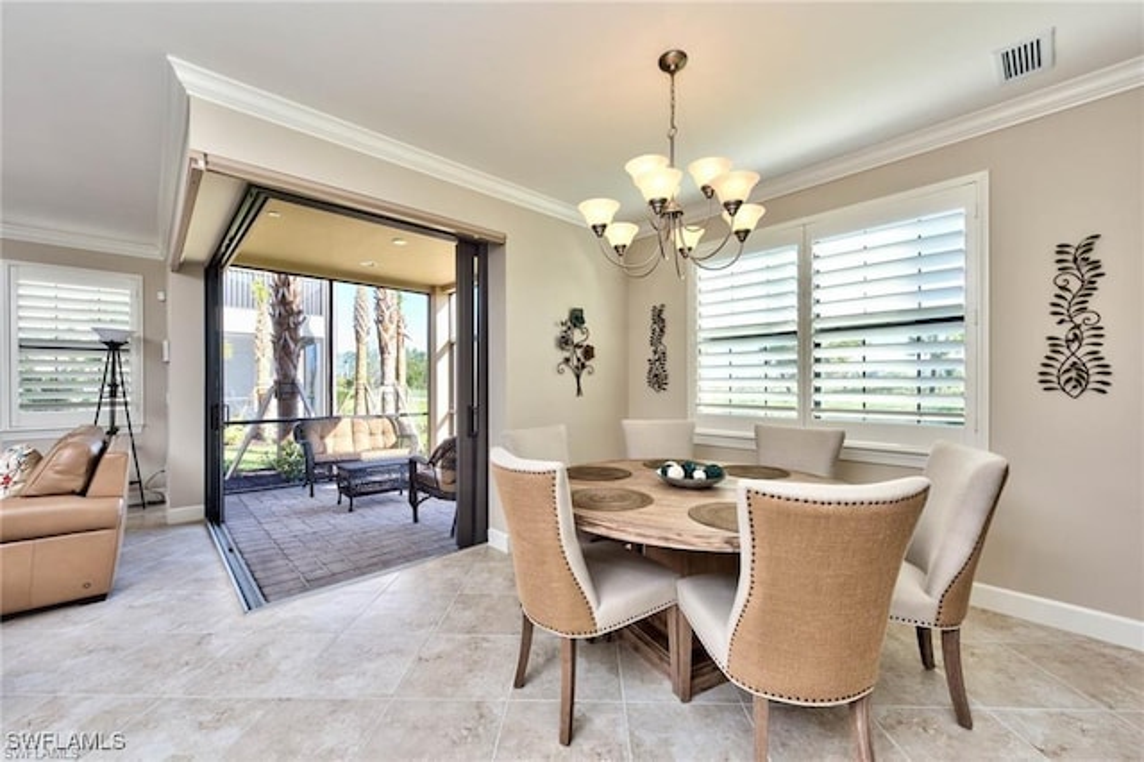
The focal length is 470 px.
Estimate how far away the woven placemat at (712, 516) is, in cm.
175.9
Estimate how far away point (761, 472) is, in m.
2.51
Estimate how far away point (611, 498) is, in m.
2.02
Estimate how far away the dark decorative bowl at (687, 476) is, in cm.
221.0
